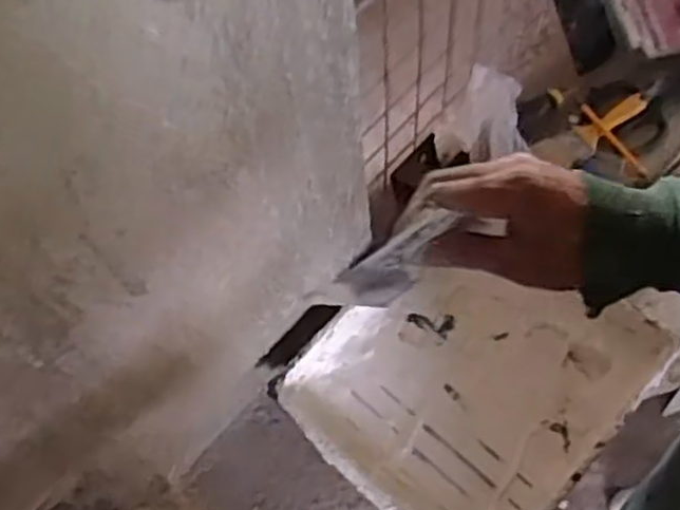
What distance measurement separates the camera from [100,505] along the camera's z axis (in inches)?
23.57

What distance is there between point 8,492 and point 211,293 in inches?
8.42

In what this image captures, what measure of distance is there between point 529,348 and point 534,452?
4.67 inches

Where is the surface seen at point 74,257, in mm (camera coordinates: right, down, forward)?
(-167, 2, 528)

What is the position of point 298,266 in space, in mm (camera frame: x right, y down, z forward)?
(-40, 11, 791)

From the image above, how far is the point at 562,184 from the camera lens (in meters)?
0.468

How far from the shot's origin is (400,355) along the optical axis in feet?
2.901

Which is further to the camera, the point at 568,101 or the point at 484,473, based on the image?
the point at 568,101

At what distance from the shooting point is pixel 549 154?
38.71 inches

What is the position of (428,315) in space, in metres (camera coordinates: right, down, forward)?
(0.099, 0.067, 0.910)

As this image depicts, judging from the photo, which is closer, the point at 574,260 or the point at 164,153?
the point at 574,260

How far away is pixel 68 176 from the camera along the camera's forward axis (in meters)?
0.488

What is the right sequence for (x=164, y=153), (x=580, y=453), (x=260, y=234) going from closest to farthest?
(x=164, y=153) → (x=260, y=234) → (x=580, y=453)

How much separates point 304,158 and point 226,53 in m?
0.166

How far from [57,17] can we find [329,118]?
0.291 m

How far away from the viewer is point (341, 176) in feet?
2.464

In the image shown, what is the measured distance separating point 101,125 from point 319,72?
0.642 ft

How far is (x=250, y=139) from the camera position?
1.989ft

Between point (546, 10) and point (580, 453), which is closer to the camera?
point (580, 453)

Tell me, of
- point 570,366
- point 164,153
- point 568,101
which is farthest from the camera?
point 568,101

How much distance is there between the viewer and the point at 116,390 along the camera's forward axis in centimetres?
65.2

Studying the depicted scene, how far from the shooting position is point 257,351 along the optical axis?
2.760ft

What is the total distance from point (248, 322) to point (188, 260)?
14.8cm
